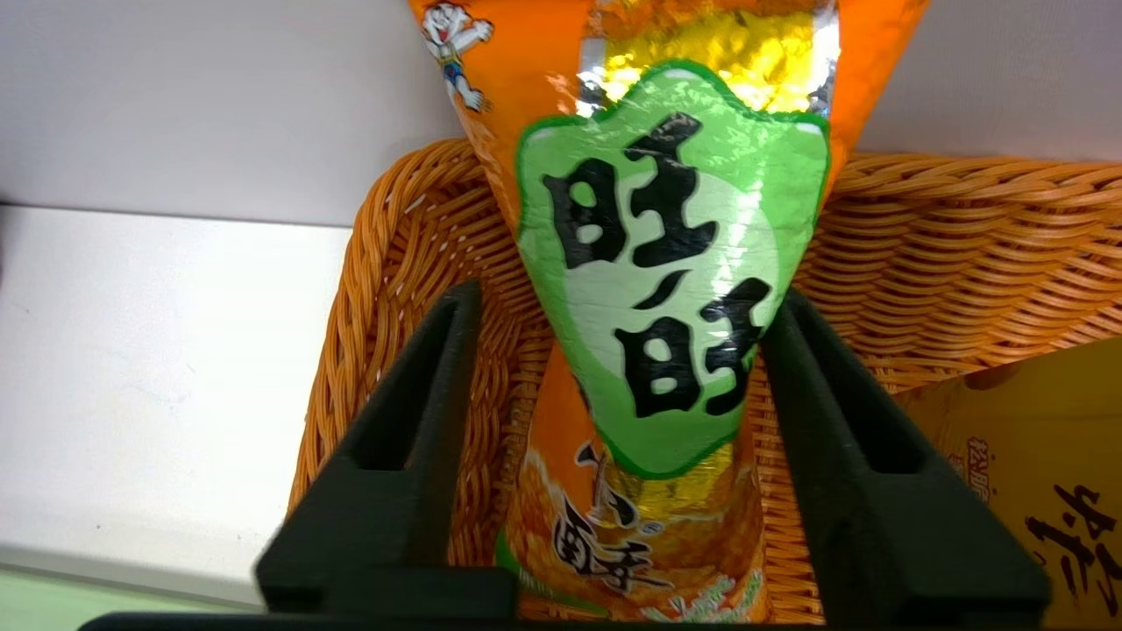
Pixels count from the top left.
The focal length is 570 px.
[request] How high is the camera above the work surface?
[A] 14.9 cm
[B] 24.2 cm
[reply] [B] 24.2 cm
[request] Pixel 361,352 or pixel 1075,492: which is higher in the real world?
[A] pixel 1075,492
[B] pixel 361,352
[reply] [A] pixel 1075,492
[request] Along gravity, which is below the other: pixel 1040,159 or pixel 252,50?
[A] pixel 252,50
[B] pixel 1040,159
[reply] [B] pixel 1040,159
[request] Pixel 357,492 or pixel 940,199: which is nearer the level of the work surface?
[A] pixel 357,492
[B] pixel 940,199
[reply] [B] pixel 940,199
